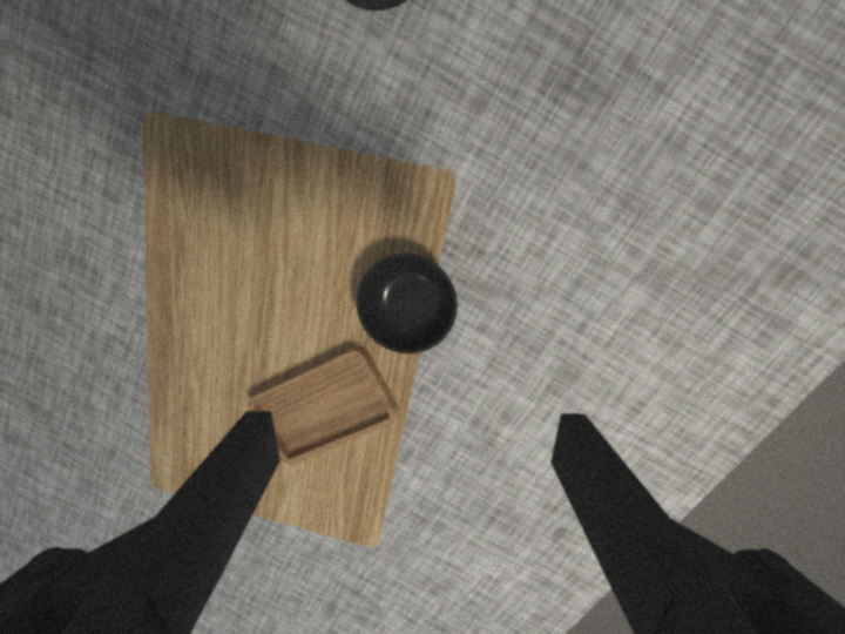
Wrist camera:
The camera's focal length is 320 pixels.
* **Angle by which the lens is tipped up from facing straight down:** 15°
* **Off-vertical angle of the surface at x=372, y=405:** 90°
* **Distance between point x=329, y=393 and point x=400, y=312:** 10 centimetres
